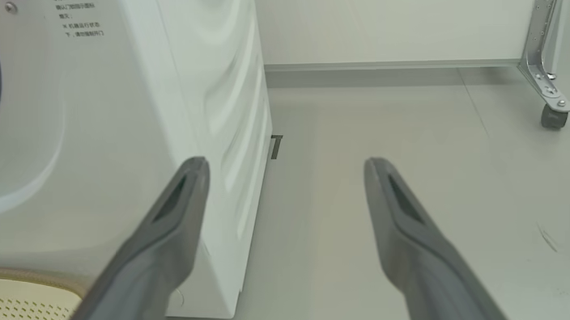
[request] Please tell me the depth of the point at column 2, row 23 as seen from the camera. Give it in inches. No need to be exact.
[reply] Approximately 12 inches.
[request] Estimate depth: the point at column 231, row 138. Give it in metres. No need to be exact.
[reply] Approximately 0.55 metres.
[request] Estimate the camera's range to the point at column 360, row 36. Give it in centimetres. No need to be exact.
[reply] Approximately 95 centimetres.
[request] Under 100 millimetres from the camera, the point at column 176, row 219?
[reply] Yes.
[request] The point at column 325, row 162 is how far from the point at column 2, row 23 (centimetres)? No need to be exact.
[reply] Approximately 63 centimetres.
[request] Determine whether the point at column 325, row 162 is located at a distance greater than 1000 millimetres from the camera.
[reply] No.
